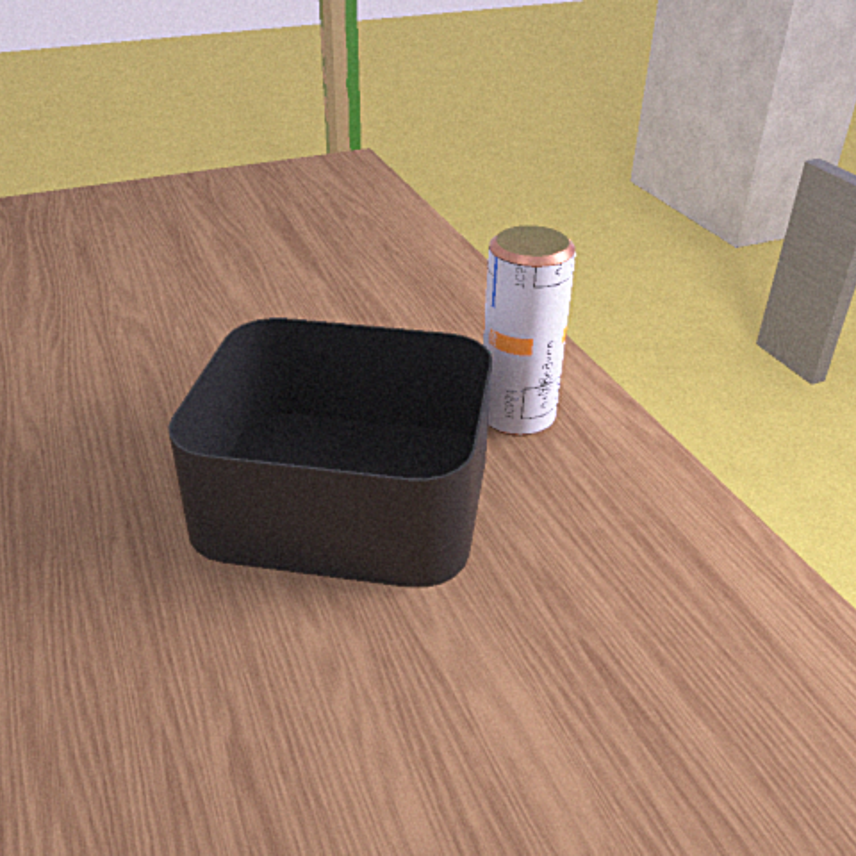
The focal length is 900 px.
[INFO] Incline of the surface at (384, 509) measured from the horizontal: 90 degrees
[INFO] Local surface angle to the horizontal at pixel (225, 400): 90 degrees
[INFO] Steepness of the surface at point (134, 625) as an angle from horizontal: 0 degrees
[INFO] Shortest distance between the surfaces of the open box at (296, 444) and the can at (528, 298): 1.6 centimetres
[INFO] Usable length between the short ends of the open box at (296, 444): 16.7 centimetres
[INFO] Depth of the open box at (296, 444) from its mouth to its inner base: 7.6 centimetres
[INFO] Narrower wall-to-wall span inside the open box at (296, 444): 14.6 centimetres
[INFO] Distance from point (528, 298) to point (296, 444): 18.2 centimetres
